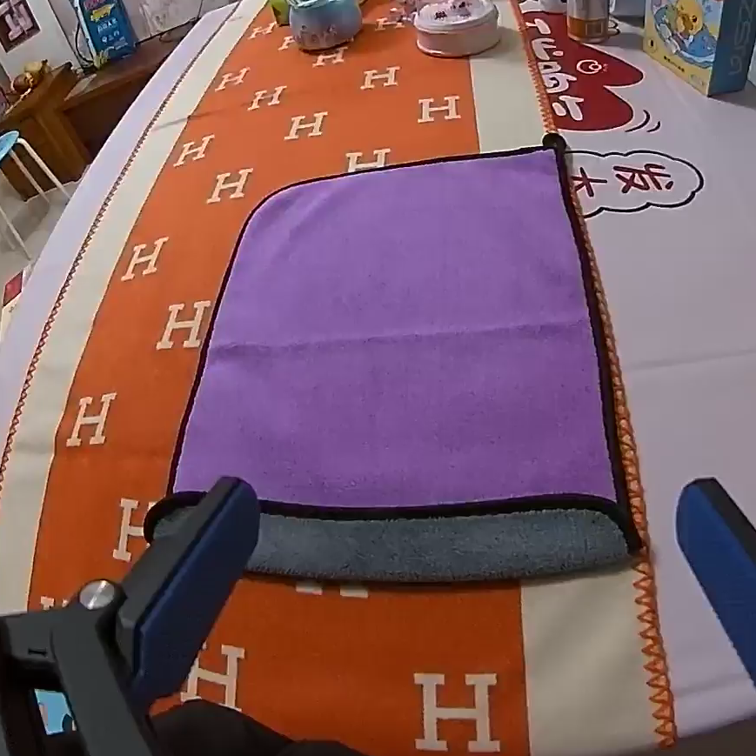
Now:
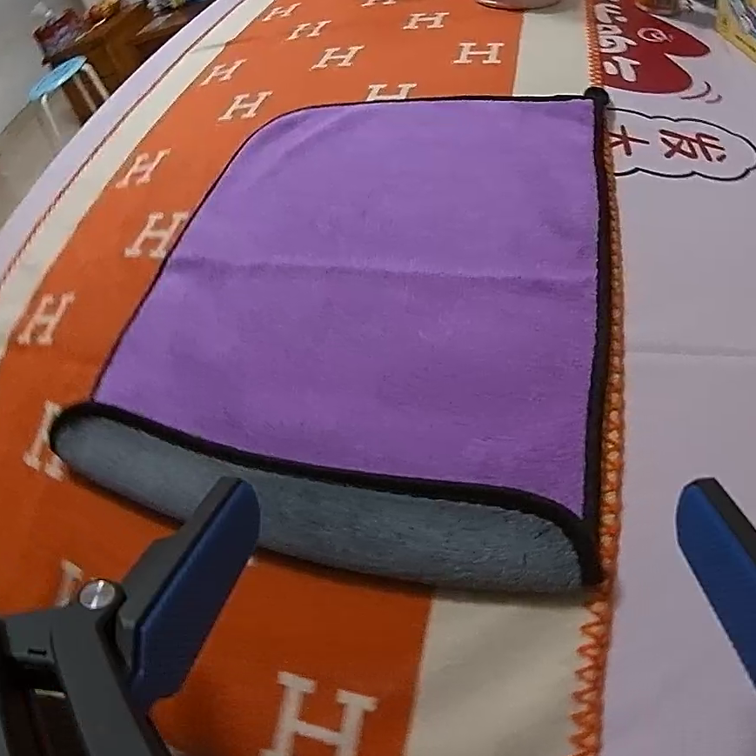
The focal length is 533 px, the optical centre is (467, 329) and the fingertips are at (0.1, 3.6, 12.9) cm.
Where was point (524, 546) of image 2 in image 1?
[584, 534]
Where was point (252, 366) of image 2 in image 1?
[323, 436]
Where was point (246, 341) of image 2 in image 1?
[310, 415]
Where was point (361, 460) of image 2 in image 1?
[440, 496]
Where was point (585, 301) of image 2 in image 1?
[584, 336]
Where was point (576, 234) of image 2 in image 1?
[565, 280]
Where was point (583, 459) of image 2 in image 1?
[609, 461]
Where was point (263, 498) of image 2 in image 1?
[367, 541]
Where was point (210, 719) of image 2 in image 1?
[371, 728]
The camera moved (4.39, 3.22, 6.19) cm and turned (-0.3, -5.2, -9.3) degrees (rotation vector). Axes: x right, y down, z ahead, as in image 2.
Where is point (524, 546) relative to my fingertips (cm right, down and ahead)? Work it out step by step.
Match in image 1: (584, 534)
Lens distortion: large, but it has little effect on this depth
Without the rotation = (584, 534) rotated by (0.3, 5.2, 9.3) degrees = (600, 556)
Parallax in x = 600 − 524 = 76 px
Pixels from centre = 600 − 467 = 133 px
Depth = (focal length × move right − pixels from centre × move ahead) / parallax = (533 × 4.39 − 133 × 6.19) / 76 = (2339.87 − 823.27) / 76 = 1516.6 / 76 = 20.0 cm
Right of the camera ≈ 2.3 cm
Down from the camera ≈ 8.7 cm
Offset = (right, down, depth) − fingertips = (2.3, 8.7, 20.0) − (0.1, 3.6, 12.9) = (2.2, 5.1, 7.1) cm
Between the fingers? no
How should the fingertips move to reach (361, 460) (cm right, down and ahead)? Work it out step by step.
Match in image 1: (440, 496)
Lens distortion: small
Without the rotation = (440, 496) rotated by (0.3, 5.2, 9.3) degrees = (462, 490)
Parallax in x = 462 − 361 = 101 px
Pixels from centre = 462 − 467 = -5 px
Depth = (focal length × move right − pixels from centre × move ahead) / parallax = (533 × 4.39 − (-5) × 6.19) / 101 = (2339.87 − (-30.95)) / 101 = 2370.82 / 101 = 23.5 cm
Right of the camera ≈ -4.8 cm
Down from the camera ≈ 6.0 cm
Offset = (right, down, depth) − fingertips = (-4.8, 6.0, 23.5) − (0.1, 3.6, 12.9) = (-4.9, 2.4, 10.6) cm
Between the fingers? no
